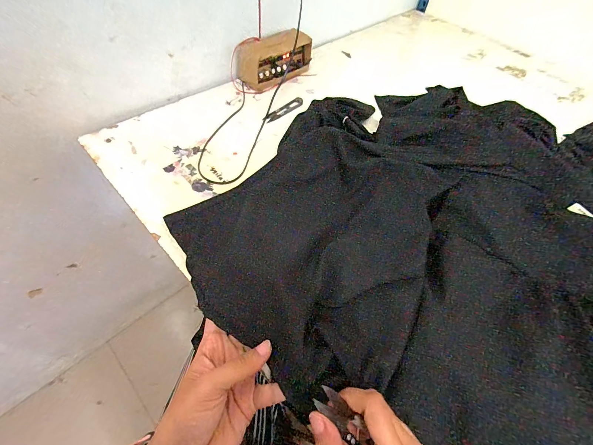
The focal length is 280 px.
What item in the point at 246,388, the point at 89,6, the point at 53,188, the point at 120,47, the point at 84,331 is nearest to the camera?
the point at 246,388

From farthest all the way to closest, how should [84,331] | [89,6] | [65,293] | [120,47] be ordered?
[84,331]
[65,293]
[120,47]
[89,6]

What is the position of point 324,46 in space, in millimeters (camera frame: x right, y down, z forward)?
(81, -509, 802)

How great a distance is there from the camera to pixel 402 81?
74.5 centimetres

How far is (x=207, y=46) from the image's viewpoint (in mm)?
624

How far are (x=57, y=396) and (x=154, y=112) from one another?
103.9cm

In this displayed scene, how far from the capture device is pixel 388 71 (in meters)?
0.77

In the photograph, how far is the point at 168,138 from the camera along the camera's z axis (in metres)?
0.54

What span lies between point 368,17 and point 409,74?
0.33m

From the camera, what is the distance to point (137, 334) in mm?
1051

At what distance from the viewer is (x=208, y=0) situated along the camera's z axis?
0.59 m

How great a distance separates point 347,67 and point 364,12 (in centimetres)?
33.3

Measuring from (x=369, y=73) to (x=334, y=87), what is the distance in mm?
131

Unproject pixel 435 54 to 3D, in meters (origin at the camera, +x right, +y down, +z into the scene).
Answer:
(0.440, -0.534, 0.881)

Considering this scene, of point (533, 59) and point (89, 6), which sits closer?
point (89, 6)

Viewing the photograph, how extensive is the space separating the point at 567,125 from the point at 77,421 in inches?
69.70

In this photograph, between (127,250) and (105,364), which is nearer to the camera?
(127,250)

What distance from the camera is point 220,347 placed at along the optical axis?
0.25 m

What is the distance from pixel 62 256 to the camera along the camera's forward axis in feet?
2.39

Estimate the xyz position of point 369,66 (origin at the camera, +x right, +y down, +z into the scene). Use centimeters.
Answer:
(20.4, -43.8, 77.8)

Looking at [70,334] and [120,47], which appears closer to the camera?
[120,47]

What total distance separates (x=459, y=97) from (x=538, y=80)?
14.50 inches

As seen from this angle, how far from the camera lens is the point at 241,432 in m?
0.23
